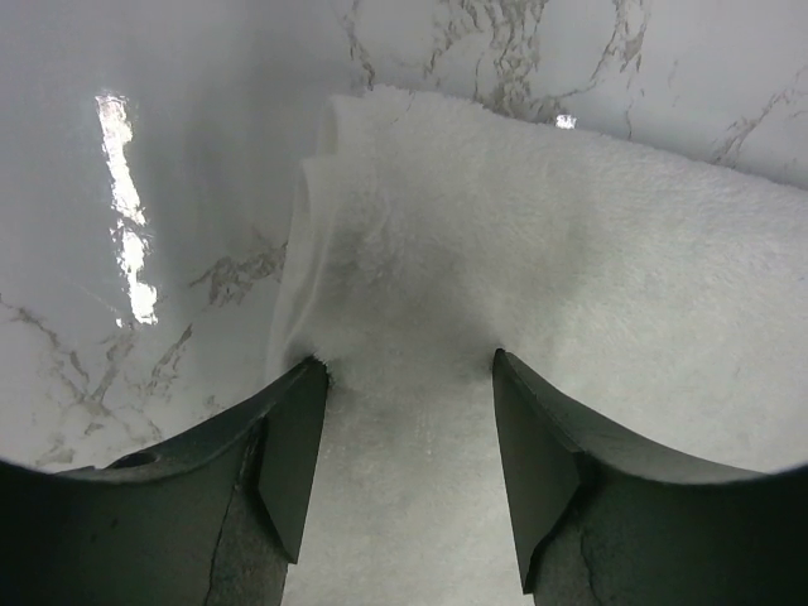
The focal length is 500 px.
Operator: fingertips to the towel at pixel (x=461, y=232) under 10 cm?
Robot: yes
